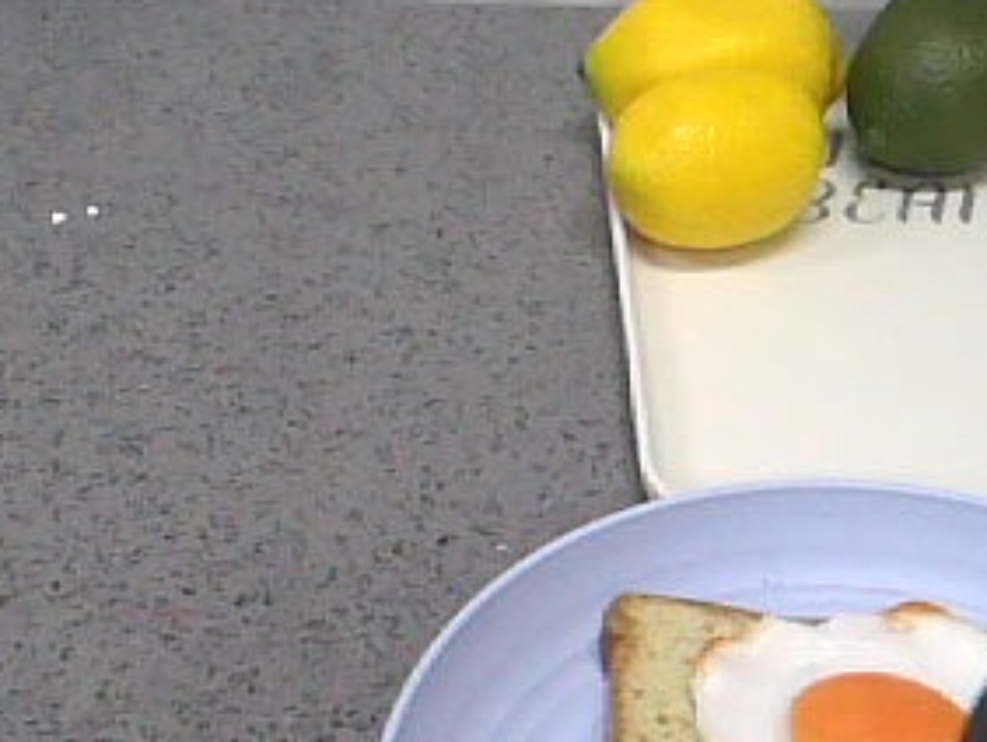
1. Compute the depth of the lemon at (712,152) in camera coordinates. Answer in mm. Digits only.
538
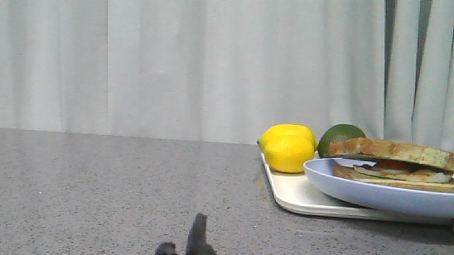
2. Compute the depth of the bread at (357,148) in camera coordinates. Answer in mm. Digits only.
452
